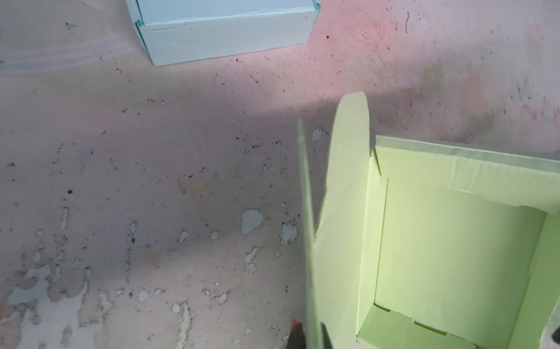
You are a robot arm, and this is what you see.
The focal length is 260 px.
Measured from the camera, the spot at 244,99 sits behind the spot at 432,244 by 6.2 centimetres.
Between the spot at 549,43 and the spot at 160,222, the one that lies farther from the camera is the spot at 549,43.
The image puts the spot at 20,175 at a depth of 21.5 centimetres.
